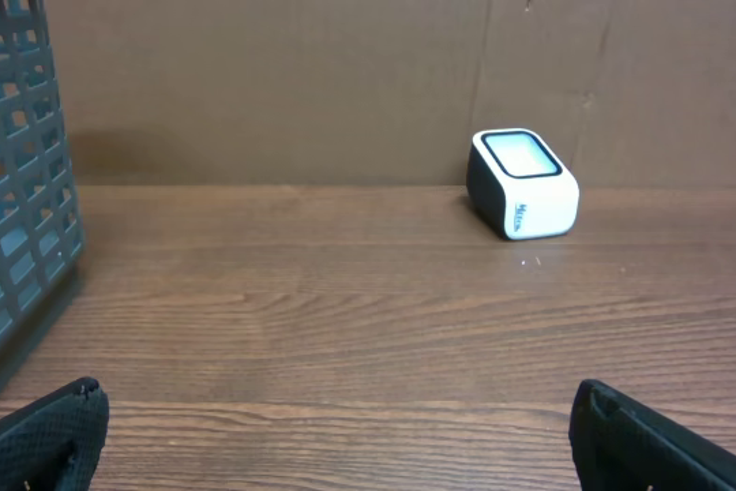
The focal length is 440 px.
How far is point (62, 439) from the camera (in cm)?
7.7
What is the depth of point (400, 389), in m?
0.31
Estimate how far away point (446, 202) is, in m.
0.57
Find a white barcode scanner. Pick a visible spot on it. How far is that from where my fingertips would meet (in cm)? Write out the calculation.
Where the fingertips would meet: at (330, 403), depth ≈ 9.5 cm
White barcode scanner: at (522, 190), depth ≈ 45.9 cm
Forward = object depth − fingertip depth = 45.9 − 9.5 = 36.4 cm
Right of the fingertips ≈ 19.6 cm
Down from the fingertips ≈ -9.3 cm
Total distance = √(forward² + right² + down²) = √(36.4² + 19.6² + (-9.3)²) = 42.4 cm
